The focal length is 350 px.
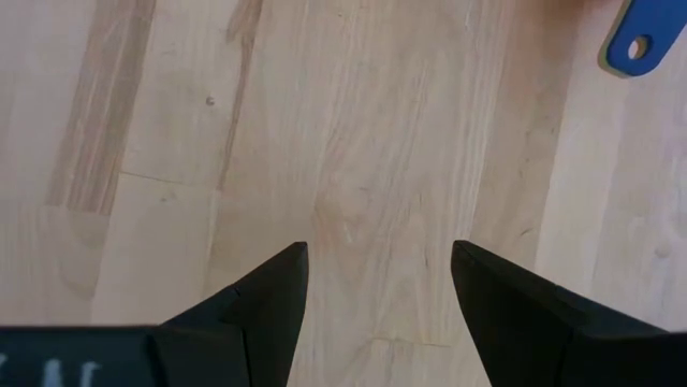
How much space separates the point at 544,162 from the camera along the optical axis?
0.679 feet

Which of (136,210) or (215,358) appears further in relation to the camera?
(136,210)

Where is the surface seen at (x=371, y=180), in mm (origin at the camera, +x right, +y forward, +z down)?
(15, 185, -8)

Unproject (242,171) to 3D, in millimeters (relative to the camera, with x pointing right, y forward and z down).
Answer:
(-50, 171, -12)

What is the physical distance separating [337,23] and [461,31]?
0.230ft

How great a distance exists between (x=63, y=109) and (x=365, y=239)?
0.503 ft

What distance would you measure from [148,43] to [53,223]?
92mm

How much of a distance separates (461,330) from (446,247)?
0.161ft

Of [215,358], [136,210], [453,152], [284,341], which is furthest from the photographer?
[453,152]

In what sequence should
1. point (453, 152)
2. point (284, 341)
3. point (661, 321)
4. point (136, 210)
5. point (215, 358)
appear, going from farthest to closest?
point (661, 321)
point (453, 152)
point (136, 210)
point (284, 341)
point (215, 358)

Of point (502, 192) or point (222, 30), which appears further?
point (502, 192)

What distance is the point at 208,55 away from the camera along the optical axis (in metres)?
0.167

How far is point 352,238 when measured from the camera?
7.24 inches

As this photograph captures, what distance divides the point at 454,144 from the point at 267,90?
0.342ft

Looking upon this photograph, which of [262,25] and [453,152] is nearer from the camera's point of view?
[262,25]

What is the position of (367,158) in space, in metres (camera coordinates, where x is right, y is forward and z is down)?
(0.012, 0.184, -0.020)

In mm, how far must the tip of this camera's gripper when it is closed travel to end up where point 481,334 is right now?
36

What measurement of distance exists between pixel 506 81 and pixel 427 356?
0.534ft

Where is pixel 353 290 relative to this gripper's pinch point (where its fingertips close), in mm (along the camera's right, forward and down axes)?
(-6, 76, 32)

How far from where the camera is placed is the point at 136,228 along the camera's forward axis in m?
0.163

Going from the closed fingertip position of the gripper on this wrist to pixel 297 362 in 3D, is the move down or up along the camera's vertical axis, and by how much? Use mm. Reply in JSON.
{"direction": "down", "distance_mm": 68}

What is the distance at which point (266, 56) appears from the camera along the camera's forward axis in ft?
0.565

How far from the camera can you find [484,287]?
85mm

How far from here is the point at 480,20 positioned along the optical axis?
196mm

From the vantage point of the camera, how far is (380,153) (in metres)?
0.186

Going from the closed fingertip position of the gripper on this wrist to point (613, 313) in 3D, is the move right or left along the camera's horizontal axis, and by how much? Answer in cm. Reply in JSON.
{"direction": "right", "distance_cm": 3.8}

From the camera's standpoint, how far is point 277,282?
7.6cm
